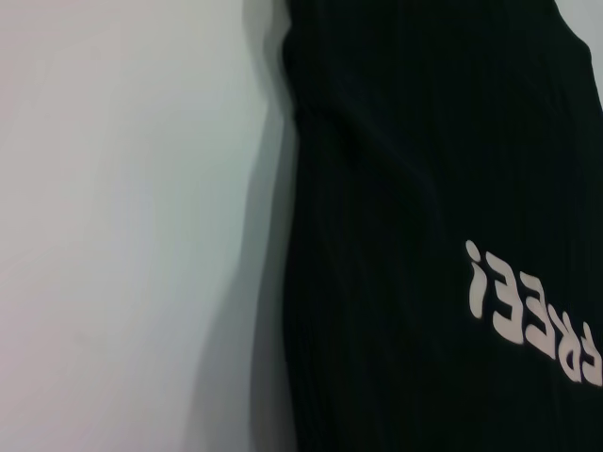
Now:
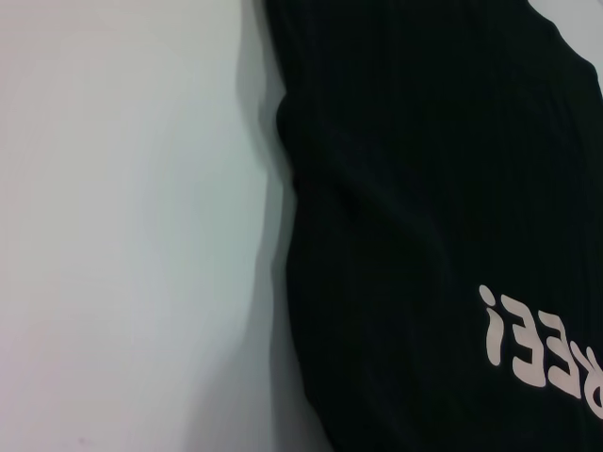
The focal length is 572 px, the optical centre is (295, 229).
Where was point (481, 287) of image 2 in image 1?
[468, 242]
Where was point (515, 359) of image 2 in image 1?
[496, 313]
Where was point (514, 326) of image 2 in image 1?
[496, 282]
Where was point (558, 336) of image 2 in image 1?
[537, 298]
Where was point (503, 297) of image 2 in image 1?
[488, 254]
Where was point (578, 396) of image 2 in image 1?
[553, 357]
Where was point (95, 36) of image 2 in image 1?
out of view
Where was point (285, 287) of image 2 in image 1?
[280, 217]
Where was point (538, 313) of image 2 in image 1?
[520, 273]
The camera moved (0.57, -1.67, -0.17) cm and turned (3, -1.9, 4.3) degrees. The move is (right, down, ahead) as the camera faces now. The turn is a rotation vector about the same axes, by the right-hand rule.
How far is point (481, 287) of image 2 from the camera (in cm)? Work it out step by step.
Same point in image 1: (468, 242)
Lens distortion: small
Corrected for the turn = (468, 242) rotated by (-3, 1.9, -4.3) degrees = (491, 258)
Parallax in y = 258 - 287 = -29 px
Pixels from centre = 258 - 229 = 29 px
Depth = (focal length · move down - pixels from centre · move ahead) / parallax = (572 · (-1.67) - 29 · (-0.17)) / (-29) = (-955.24 - (-4.93)) / (-29) = -950.31 / (-29) = 32.8 cm
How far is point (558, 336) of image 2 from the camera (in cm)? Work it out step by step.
Same point in image 1: (537, 298)
Lens distortion: small
Corrected for the turn = (537, 298) rotated by (-3, 1.9, -4.3) degrees = (567, 310)
Parallax in y = 310 - 336 = -26 px
Pixels from centre = 310 - 229 = 81 px
Depth = (focal length · move down - pixels from centre · move ahead) / parallax = (572 · (-1.67) - 81 · (-0.17)) / (-26) = (-955.24 - (-13.77)) / (-26) = -941.47 / (-26) = 36.2 cm
